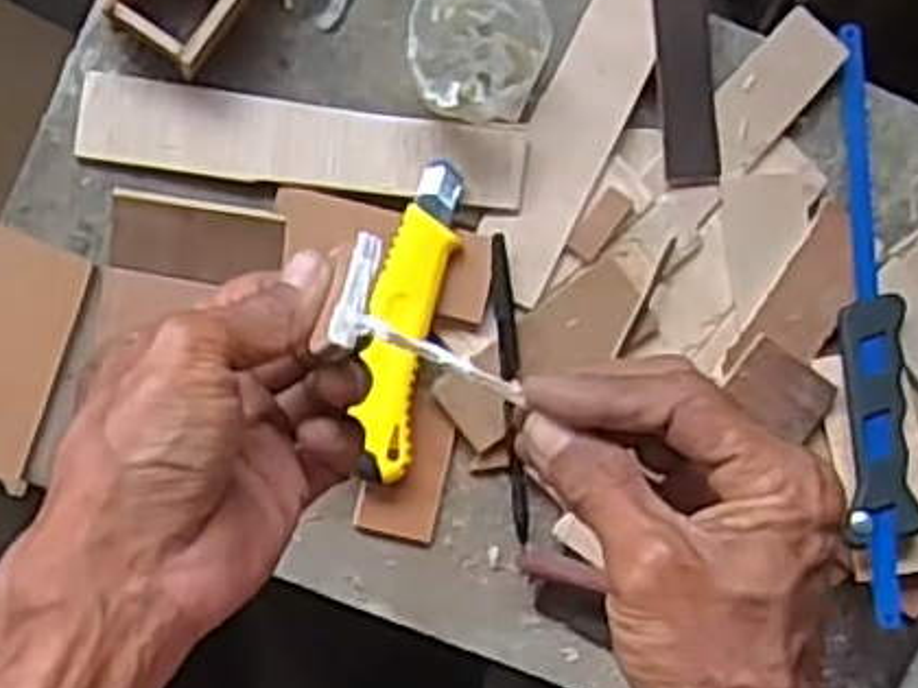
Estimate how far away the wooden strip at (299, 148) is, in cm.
62.5
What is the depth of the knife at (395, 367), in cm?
60.8
